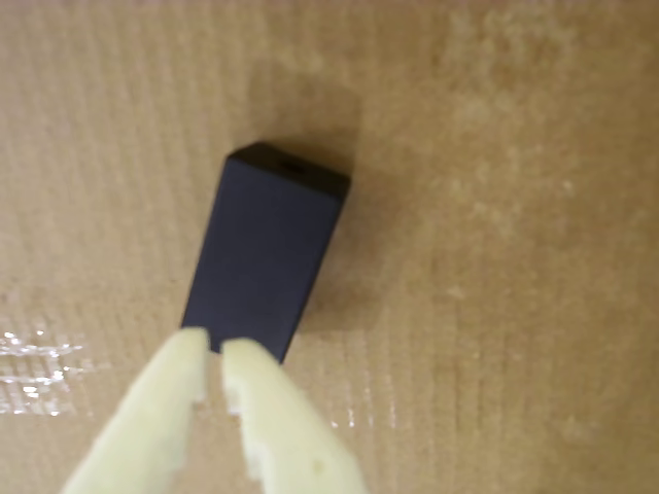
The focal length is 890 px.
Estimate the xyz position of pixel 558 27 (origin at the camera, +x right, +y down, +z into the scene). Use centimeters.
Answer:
(4.0, -3.7, 15.2)

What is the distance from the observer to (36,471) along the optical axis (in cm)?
21.2

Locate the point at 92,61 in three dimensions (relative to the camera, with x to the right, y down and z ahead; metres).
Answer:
(-0.047, -0.037, 0.179)

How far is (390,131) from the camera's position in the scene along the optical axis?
6.63 inches

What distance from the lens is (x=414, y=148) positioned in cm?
16.8

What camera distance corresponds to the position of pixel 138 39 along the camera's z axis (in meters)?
0.175

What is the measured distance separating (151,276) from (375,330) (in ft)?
0.162

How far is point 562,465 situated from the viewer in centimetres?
18.3

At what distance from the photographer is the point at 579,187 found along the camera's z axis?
16.3 centimetres

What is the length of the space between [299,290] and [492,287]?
0.039 m

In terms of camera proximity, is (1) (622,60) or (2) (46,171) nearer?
(1) (622,60)

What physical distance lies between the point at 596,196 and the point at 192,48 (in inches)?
3.26

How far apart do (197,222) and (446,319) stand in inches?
2.17

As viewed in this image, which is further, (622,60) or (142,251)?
(142,251)

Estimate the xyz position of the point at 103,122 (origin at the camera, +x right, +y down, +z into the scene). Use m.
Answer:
(-0.046, -0.024, 0.181)

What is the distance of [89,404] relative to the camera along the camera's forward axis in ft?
0.663

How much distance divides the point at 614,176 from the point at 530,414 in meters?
0.052

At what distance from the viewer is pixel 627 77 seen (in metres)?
0.153

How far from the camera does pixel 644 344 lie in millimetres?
170

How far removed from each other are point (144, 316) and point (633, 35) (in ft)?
0.374
